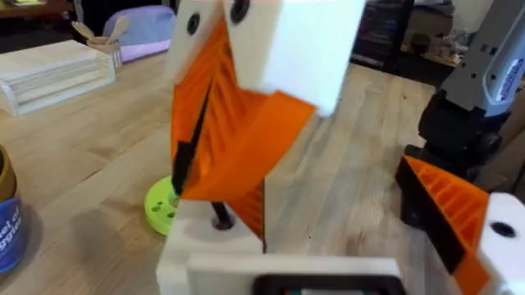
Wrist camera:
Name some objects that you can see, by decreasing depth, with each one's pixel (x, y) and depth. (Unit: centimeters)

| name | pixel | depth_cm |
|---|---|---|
| purple pouch | [150, 29] | 68.4 |
| wooden spoon | [122, 23] | 59.7 |
| wooden utensil holder | [113, 49] | 59.5 |
| light wooden box | [32, 79] | 47.4 |
| lime green round lid | [161, 201] | 33.9 |

